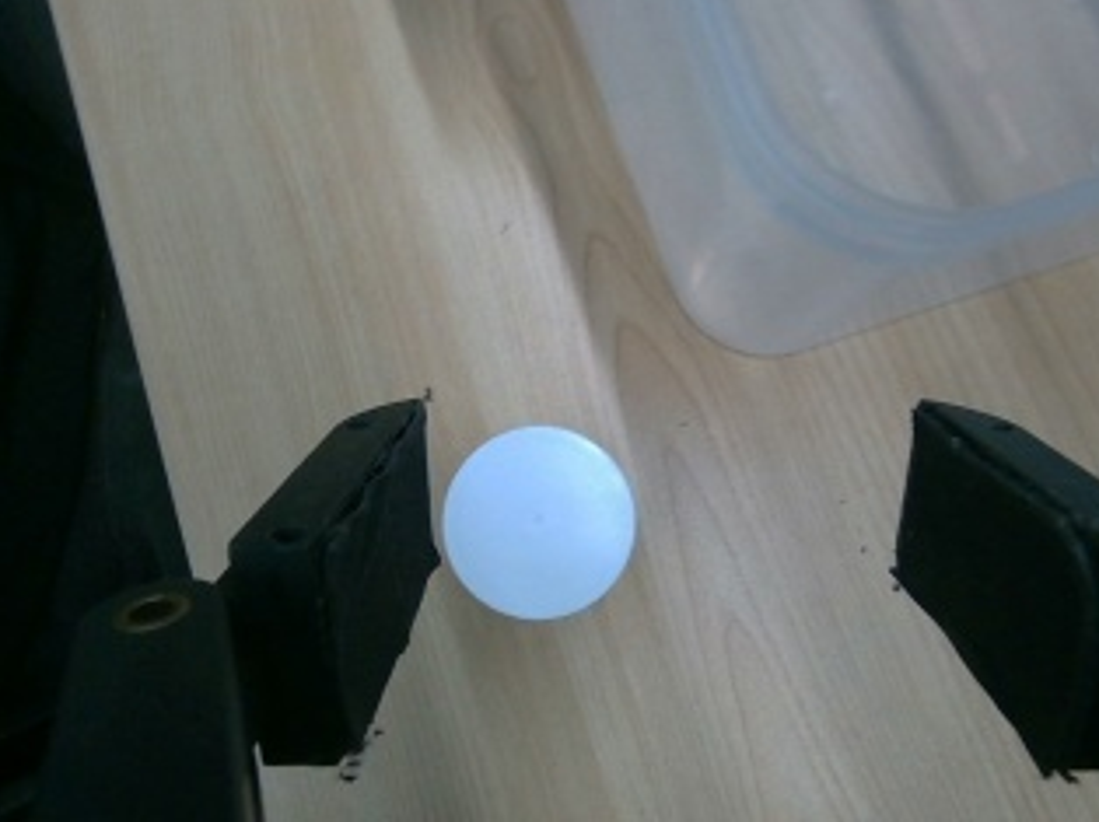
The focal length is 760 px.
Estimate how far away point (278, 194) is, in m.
0.224
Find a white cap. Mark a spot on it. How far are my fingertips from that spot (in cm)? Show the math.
Where the fingertips would meet: at (660, 446), depth ≈ 11.2 cm
White cap: at (540, 519), depth ≈ 15.7 cm
Ahead = object depth - fingertip depth = 15.7 - 11.2 = 4.5 cm
Right of the fingertips ≈ -2.1 cm
Down from the fingertips ≈ 1.8 cm
Total distance = sqrt(ahead^2 + right^2 + down^2) = sqrt(4.5^2 + (-2.1)^2 + 1.8^2) = 5.3 cm
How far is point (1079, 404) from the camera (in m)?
0.226
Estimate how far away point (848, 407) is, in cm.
22.1
